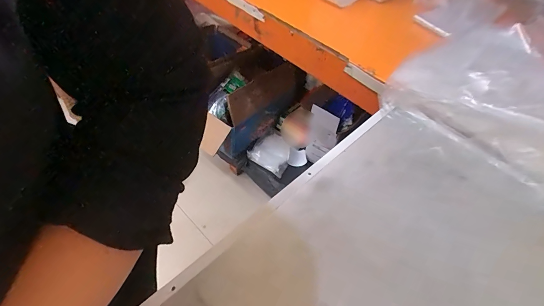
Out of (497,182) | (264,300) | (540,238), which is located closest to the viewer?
(264,300)

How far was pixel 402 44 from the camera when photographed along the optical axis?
2.642 feet

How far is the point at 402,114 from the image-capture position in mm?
468

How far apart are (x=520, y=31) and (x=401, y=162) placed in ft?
1.650

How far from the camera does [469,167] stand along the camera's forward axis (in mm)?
415

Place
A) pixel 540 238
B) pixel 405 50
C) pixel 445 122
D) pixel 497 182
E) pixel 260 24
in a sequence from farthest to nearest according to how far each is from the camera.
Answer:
pixel 405 50 → pixel 260 24 → pixel 445 122 → pixel 497 182 → pixel 540 238

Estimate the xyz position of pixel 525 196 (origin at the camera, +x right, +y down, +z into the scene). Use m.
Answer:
(0.320, 0.055, 0.389)

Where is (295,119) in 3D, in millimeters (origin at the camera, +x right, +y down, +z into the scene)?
(89, -131, 1193)

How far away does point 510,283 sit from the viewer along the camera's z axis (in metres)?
0.327

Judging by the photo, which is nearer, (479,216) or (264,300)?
(264,300)

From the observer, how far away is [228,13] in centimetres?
74.4

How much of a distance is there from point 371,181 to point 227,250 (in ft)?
0.650

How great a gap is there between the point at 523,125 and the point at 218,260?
1.471 feet

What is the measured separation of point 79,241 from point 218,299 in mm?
155

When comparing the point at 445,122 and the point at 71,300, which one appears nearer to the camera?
the point at 71,300

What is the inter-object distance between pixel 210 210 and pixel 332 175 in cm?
93.0

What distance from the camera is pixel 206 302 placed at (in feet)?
1.020

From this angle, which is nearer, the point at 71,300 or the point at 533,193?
the point at 71,300

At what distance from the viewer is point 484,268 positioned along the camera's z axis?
0.333 metres

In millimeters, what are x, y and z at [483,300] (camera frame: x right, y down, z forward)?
(216, 150, 316)

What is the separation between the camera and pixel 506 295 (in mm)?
321

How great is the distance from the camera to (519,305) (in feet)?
1.036

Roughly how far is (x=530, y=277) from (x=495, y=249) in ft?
0.129
